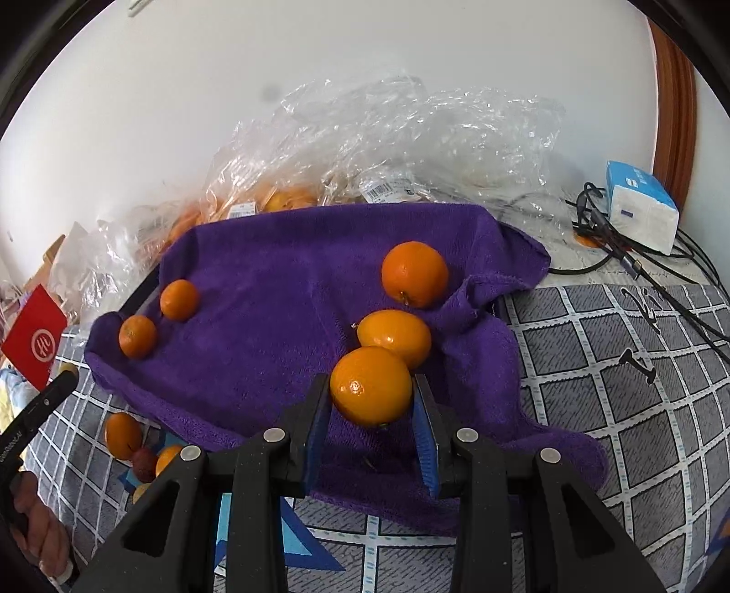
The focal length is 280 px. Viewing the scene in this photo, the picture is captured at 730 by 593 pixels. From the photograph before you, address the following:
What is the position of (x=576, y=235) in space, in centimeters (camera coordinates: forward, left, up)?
(21.4, -20.2, 7.4)

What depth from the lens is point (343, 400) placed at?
102 mm

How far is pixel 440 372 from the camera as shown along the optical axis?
141 mm

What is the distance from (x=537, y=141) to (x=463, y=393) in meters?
0.269

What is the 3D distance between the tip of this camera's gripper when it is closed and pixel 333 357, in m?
0.040

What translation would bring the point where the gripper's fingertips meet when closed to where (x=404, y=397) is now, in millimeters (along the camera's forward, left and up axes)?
(-26, -12, 3)

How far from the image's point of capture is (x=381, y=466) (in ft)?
0.373

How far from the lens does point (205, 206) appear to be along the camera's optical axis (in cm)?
32.2

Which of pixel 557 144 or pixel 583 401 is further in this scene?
pixel 557 144

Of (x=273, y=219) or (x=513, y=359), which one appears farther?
(x=273, y=219)

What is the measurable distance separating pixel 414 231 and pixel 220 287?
18.2cm

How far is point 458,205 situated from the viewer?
0.203 m

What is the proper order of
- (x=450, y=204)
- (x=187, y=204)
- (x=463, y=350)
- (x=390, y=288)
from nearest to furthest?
(x=463, y=350)
(x=390, y=288)
(x=450, y=204)
(x=187, y=204)

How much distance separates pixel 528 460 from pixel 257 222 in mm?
286

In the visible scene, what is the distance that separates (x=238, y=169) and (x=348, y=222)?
0.201 m

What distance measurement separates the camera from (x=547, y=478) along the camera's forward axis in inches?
2.11

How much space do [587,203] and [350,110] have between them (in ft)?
1.002

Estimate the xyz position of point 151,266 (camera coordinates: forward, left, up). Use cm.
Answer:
(26.7, 27.0, 5.5)

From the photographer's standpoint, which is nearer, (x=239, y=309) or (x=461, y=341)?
(x=461, y=341)

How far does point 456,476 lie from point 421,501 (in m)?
0.024

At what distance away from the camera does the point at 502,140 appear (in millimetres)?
229

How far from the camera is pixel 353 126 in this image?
11.01 inches

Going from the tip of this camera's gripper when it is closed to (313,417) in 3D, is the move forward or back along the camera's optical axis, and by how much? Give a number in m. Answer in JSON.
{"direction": "back", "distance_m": 0.044}

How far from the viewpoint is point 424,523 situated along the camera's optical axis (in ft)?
0.274

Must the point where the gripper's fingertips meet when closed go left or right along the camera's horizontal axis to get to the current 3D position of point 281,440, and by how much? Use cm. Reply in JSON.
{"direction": "left", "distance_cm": 2.7}

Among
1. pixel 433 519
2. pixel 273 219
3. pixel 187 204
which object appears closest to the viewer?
pixel 433 519

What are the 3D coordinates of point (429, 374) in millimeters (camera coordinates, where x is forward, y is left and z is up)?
(142, -31, -33)
